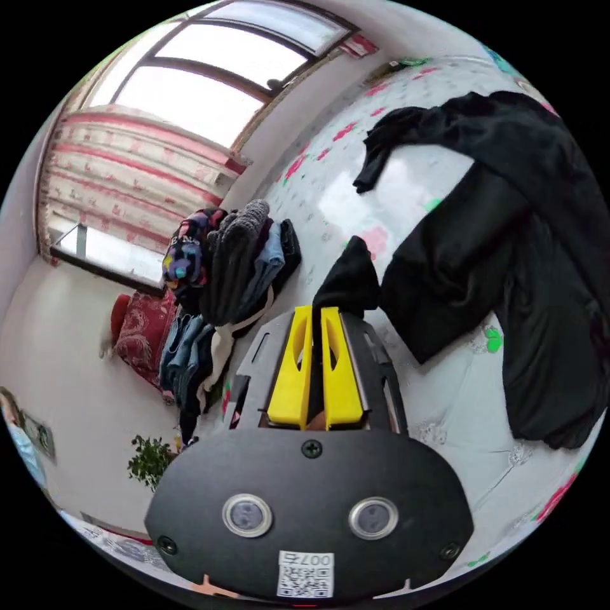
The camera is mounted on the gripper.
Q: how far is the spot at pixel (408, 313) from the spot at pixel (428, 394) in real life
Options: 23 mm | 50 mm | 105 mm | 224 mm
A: 105 mm
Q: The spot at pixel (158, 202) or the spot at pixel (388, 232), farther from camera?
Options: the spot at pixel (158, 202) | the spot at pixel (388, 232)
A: the spot at pixel (158, 202)
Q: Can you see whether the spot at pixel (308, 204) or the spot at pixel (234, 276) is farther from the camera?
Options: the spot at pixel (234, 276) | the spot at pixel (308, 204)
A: the spot at pixel (308, 204)
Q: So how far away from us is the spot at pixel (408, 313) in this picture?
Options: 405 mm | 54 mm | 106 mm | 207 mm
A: 207 mm
